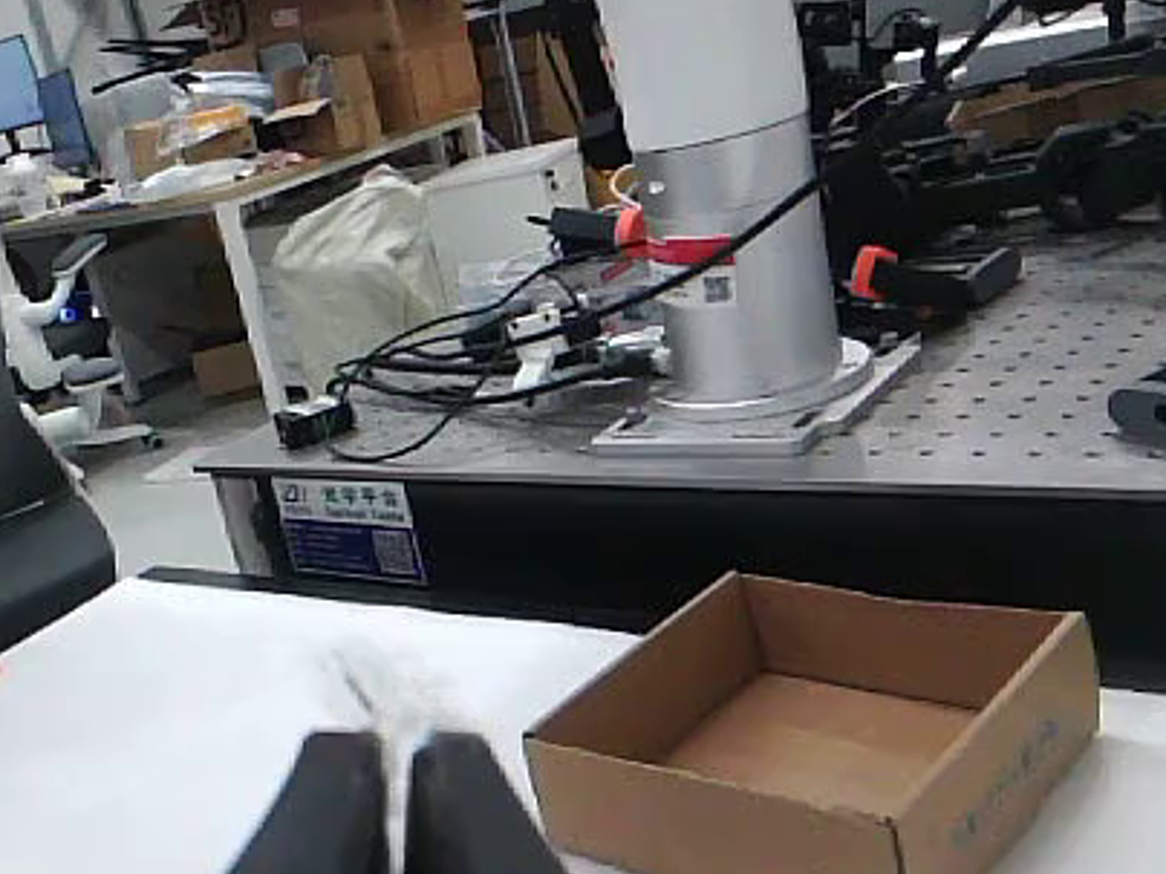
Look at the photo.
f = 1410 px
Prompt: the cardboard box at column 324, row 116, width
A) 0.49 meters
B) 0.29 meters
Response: B

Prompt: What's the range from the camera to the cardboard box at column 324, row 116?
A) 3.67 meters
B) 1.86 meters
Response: A

